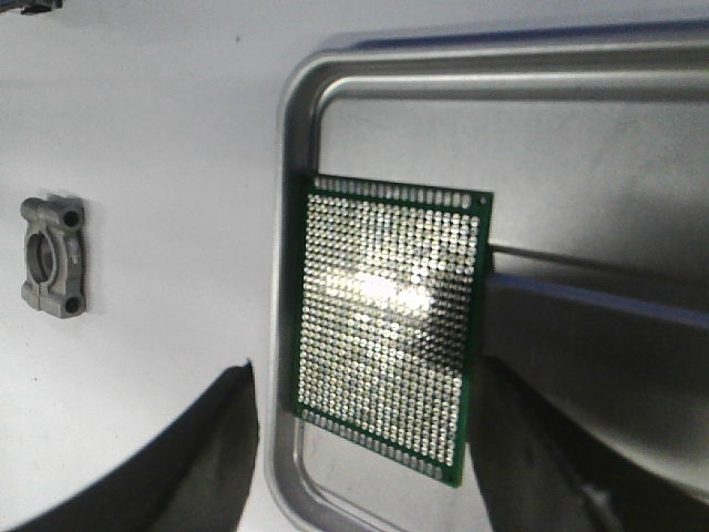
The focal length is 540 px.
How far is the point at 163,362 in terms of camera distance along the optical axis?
22.8 centimetres

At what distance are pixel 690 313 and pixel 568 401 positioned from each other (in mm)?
33

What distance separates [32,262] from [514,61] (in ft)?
0.800

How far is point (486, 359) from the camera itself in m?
0.113

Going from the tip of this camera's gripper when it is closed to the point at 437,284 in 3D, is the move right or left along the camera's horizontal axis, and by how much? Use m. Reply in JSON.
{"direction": "right", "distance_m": 0.020}

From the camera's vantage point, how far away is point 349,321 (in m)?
0.162

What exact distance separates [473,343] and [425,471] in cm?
4.1

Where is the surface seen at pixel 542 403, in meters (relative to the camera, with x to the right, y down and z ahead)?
(0.032, 0.025, 0.092)

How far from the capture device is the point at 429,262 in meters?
0.144

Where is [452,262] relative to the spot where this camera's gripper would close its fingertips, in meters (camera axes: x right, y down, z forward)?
(0.023, -0.030, 0.023)

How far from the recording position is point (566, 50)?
11.5 cm

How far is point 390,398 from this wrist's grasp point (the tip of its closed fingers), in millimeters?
42

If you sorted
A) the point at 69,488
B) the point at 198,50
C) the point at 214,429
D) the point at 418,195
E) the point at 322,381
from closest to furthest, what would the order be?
the point at 214,429 → the point at 418,195 → the point at 322,381 → the point at 198,50 → the point at 69,488

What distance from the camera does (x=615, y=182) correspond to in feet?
0.385

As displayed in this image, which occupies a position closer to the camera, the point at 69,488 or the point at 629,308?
the point at 629,308

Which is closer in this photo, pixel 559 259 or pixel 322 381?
pixel 559 259

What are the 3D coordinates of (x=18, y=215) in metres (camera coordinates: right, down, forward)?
(-0.175, -0.020, 0.290)

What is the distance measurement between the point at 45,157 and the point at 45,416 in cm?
14.0

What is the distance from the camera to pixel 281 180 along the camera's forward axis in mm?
163

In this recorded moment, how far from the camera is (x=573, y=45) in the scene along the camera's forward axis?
114 millimetres

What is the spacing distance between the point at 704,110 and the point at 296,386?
0.132 metres

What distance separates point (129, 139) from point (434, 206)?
14.3 cm

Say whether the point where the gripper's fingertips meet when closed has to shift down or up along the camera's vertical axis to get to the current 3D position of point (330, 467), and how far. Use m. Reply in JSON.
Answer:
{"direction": "down", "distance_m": 0.037}

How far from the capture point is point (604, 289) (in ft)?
0.397

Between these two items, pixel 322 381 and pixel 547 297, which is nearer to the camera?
pixel 547 297

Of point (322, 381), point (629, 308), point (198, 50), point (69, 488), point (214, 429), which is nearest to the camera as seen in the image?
point (214, 429)

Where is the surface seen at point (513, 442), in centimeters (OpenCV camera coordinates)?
(2.6, 3.0, 8.8)
